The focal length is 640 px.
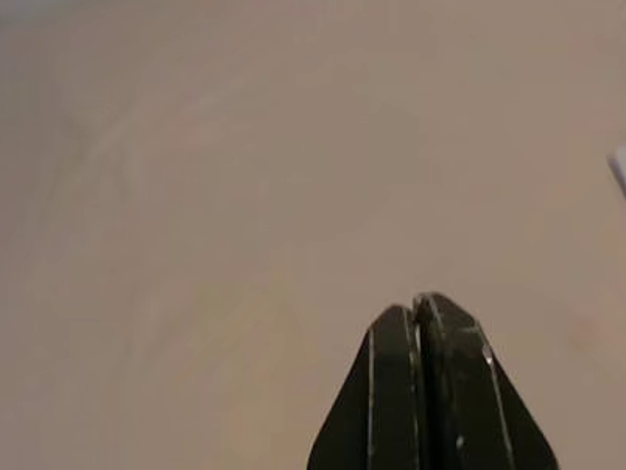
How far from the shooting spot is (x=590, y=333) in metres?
0.414

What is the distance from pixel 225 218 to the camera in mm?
569

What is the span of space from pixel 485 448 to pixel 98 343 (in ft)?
1.584

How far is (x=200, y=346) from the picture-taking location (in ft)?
1.596

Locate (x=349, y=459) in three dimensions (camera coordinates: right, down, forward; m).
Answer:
(0.004, 0.026, 0.072)

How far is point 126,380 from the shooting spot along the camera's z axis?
1.585 ft

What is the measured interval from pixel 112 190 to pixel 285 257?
0.219m

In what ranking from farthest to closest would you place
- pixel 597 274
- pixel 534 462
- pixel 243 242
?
pixel 243 242, pixel 597 274, pixel 534 462

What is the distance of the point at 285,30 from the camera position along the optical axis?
770mm

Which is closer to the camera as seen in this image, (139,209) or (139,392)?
(139,392)

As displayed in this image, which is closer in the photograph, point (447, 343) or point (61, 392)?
point (447, 343)

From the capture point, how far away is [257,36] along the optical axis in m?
0.776

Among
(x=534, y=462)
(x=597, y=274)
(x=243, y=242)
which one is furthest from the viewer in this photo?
(x=243, y=242)

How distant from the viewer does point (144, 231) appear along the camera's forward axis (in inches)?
22.96

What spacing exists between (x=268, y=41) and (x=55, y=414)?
18.85 inches

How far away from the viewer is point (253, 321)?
0.489 metres

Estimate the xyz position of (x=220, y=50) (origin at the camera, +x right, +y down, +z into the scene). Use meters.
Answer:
(-0.108, -0.217, 0.777)

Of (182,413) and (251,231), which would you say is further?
(251,231)

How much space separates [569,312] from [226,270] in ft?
0.880

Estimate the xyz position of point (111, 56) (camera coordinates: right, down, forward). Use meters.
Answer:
(-0.244, -0.217, 0.813)

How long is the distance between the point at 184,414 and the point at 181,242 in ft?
0.538

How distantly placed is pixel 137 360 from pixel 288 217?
6.57 inches

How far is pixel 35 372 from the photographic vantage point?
0.507 m
